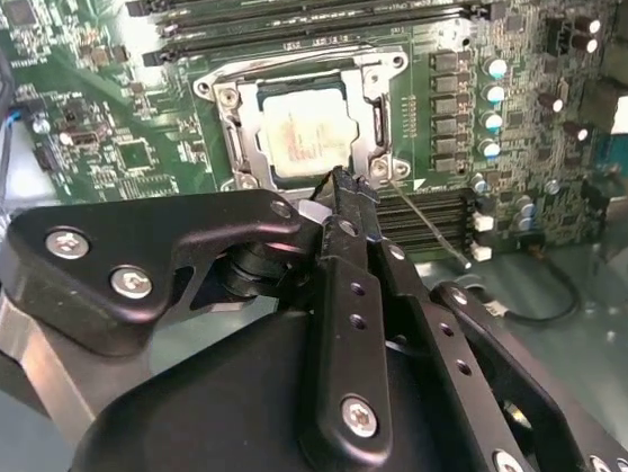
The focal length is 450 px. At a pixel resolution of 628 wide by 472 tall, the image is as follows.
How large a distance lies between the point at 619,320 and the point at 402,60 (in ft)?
0.515

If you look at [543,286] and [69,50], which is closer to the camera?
[69,50]

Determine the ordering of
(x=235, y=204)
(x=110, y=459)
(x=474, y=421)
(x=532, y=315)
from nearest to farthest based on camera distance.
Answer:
(x=110, y=459)
(x=474, y=421)
(x=235, y=204)
(x=532, y=315)

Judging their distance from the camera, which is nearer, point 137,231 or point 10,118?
point 137,231

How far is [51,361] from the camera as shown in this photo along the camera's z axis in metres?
0.066

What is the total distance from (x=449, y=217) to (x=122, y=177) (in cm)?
18.2

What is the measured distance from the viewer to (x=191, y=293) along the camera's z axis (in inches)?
3.82

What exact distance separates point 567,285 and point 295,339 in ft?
0.660

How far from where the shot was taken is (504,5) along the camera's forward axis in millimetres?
180

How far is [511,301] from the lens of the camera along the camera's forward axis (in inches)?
9.33

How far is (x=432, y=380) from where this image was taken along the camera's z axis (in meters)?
0.081

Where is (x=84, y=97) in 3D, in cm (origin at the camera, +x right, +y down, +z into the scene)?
(-11.3, -6.8, 21.7)

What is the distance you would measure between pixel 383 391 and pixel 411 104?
6.98 inches

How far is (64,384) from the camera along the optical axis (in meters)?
0.064

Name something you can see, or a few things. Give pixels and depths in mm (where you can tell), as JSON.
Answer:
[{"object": "cpu cover", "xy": [242, 123], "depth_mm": 217}, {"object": "thin wire locking lever", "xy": [423, 217]}, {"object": "green motherboard", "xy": [102, 123], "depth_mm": 224}]

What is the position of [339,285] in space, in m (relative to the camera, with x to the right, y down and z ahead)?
(0.005, 0.010, 0.090)

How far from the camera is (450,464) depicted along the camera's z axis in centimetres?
6.8

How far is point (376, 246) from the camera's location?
0.415ft
